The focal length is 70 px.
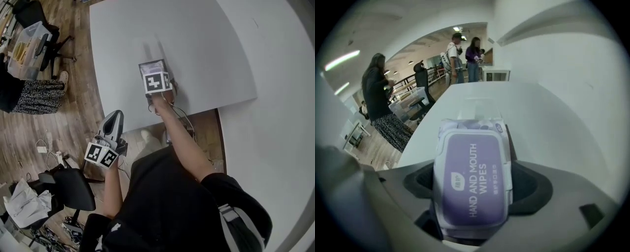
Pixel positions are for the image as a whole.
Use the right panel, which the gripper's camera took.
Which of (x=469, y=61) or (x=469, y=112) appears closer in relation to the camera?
(x=469, y=112)

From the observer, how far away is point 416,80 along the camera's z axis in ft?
3.494

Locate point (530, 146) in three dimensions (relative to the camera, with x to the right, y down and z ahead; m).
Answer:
(0.188, 0.076, 0.203)

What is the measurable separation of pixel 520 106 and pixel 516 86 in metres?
0.370

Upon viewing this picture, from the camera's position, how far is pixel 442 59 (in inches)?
50.12

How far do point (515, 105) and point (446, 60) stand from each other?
1.779 metres

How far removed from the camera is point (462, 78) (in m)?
1.652

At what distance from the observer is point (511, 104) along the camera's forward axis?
0.377 meters

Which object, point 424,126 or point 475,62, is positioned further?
point 475,62

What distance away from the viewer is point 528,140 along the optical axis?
0.220m

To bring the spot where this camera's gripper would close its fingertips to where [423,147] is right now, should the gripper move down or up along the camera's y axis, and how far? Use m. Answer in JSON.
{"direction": "down", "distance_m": 0.039}

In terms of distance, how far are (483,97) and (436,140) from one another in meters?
0.367

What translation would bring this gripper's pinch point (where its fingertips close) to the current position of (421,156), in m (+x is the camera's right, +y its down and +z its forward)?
(-0.179, 0.064, 0.113)

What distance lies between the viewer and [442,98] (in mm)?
516

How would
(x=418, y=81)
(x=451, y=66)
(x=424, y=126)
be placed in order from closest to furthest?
(x=424, y=126) → (x=418, y=81) → (x=451, y=66)

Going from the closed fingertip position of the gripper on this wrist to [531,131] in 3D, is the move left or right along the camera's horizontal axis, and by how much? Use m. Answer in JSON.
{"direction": "right", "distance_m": 0.232}

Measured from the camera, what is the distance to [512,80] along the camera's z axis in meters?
1.297

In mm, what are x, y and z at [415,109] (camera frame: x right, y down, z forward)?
(-904, -226, 972)

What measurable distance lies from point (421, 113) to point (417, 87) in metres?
0.516

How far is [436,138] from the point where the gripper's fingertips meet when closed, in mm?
215

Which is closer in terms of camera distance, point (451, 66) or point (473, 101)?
point (473, 101)

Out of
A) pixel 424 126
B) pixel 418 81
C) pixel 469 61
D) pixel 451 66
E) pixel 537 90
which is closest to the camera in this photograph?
pixel 424 126

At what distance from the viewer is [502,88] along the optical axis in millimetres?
544

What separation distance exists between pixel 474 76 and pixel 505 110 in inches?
78.29

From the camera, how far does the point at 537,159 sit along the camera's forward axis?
0.169m

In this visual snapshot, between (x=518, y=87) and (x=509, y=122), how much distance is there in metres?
0.493

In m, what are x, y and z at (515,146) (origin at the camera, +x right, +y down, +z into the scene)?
(0.137, 0.073, 0.212)
